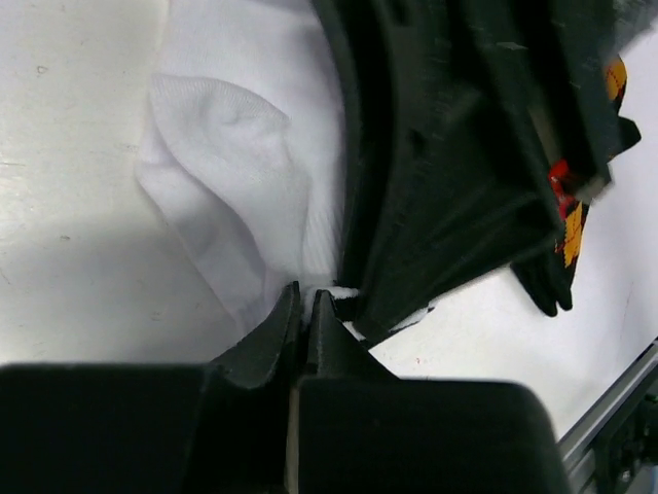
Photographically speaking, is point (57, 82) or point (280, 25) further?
point (280, 25)

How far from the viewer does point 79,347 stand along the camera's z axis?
12.0 centimetres

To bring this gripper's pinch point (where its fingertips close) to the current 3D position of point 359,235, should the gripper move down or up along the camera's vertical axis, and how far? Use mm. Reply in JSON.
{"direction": "up", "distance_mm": 23}

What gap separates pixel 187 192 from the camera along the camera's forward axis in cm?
13.7

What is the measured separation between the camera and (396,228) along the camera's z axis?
13.0 centimetres

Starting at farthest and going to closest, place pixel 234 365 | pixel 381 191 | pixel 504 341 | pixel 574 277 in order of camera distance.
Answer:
1. pixel 574 277
2. pixel 504 341
3. pixel 381 191
4. pixel 234 365

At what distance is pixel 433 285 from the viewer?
0.15 metres

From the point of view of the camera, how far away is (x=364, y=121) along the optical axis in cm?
13.8

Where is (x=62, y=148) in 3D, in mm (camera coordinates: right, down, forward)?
(-78, -30, 117)

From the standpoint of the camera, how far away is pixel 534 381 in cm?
28.8

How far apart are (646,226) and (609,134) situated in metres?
0.42

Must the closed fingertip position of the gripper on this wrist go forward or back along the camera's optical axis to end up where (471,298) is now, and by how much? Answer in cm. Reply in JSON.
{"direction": "forward", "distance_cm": 9.1}

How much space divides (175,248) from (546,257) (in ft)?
0.74

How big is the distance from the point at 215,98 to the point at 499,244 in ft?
0.37

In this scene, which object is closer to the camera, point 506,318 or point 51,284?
point 51,284

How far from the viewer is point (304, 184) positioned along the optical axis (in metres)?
0.15

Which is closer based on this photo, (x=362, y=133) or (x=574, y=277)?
(x=362, y=133)

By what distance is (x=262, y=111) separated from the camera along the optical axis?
0.486ft

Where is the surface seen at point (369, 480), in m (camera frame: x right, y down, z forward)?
(0.003, 0.017, 0.029)

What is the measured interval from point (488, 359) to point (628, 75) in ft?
1.15

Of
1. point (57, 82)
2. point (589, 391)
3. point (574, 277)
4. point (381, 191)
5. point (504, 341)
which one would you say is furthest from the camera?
point (589, 391)

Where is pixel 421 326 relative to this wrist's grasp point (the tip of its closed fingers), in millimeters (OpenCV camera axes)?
(56, 23, 64)

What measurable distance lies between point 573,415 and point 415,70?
345mm

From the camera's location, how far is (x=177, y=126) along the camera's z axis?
0.13 m

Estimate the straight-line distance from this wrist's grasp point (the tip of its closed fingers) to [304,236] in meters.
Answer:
0.02

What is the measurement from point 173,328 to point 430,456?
4.88 inches

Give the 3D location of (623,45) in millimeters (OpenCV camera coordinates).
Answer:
(88, -60, 118)
